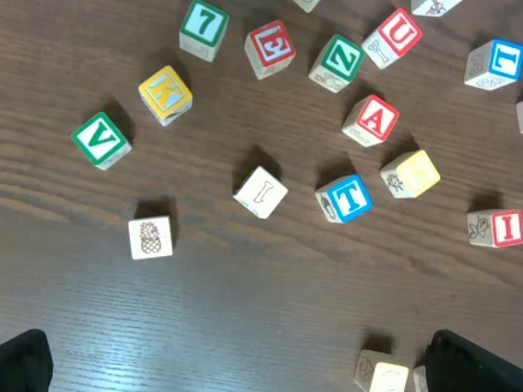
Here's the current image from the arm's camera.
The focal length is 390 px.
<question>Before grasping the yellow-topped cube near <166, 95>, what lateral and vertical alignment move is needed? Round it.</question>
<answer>left by 5cm / up by 2cm</answer>
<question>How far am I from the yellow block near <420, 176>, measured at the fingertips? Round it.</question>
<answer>28cm</answer>
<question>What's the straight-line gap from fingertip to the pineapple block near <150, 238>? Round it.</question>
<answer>21cm</answer>
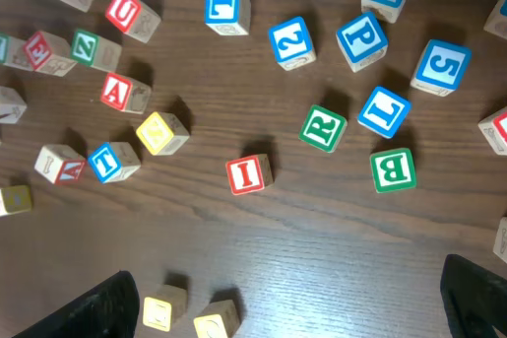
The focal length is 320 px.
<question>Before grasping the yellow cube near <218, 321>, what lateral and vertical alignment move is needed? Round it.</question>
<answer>left by 6cm / down by 17cm</answer>
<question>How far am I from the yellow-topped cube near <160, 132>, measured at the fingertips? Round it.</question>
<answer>24cm</answer>
